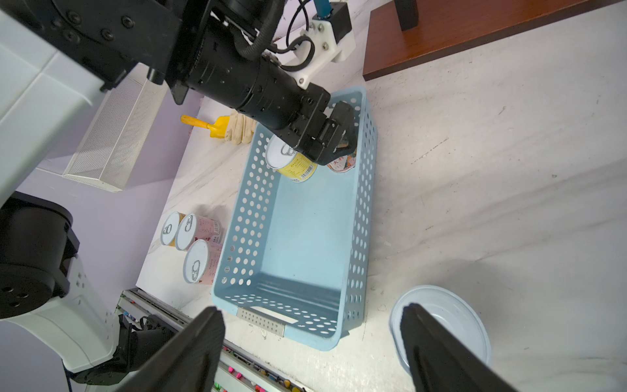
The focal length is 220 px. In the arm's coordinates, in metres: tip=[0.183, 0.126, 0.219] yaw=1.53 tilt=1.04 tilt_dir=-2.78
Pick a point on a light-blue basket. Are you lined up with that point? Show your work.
Light-blue basket: at (292, 267)
Going straight down, the gripper lands at: (411, 312)
Offset right in the image ≈ -0.170 m
Offset up in the image ≈ 0.058 m
Image right, in the arm's axes = (cos(yaw), sin(yaw)) = (cos(1.53), sin(1.53)) = (0.041, 0.999)
Image up, in the arm's axes = (-sin(yaw), cos(yaw)) = (-0.999, 0.041)
Move = offset right × image right + offset up × image up = -0.170 × (0.041, 0.999) + 0.058 × (-0.999, 0.041) = (-0.065, -0.167) m
New position = tip + move = (0.183, 0.126) + (-0.065, -0.167) = (0.118, -0.041) m
Length of the move = √((-0.065)² + (-0.167)²) = 0.179 m
Lined up (within 0.02 m)? 0.179 ≥ 0.02, so no
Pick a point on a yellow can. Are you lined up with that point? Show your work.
Yellow can: at (284, 159)
Going straight down, the gripper lands at: (411, 312)
Offset right in the image ≈ -0.148 m
Offset up in the image ≈ 0.208 m
Image right, in the arm's axes = (cos(yaw), sin(yaw)) = (cos(1.53), sin(1.53)) = (0.041, 0.999)
Image up, in the arm's axes = (-sin(yaw), cos(yaw)) = (-0.999, 0.041)
Move = offset right × image right + offset up × image up = -0.148 × (0.041, 0.999) + 0.208 × (-0.999, 0.041) = (-0.214, -0.139) m
New position = tip + move = (0.183, 0.126) + (-0.214, -0.139) = (-0.031, -0.013) m
Length of the move = √((-0.214)² + (-0.139)²) = 0.255 m
Lined up (within 0.02 m)? 0.255 ≥ 0.02, so no
